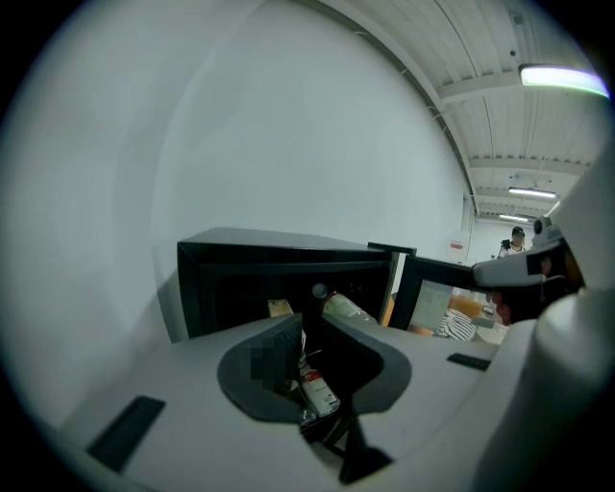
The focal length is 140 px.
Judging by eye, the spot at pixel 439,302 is 23 cm from the camera.
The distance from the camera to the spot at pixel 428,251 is 130 cm.
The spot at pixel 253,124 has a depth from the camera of 40 cm.
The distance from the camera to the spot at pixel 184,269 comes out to 11 cm.
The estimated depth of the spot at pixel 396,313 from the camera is 27 cm.
